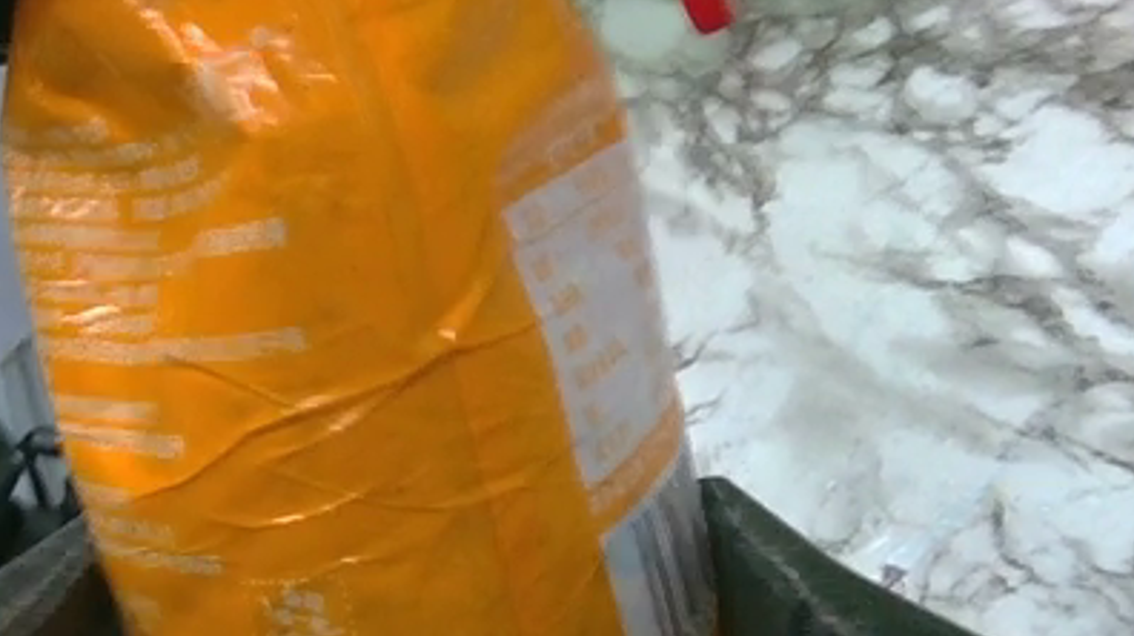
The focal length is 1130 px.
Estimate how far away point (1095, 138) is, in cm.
38.1
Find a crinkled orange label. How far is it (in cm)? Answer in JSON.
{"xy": [336, 322], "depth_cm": 9.3}
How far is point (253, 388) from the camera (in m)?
0.094
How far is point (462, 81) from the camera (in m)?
0.096
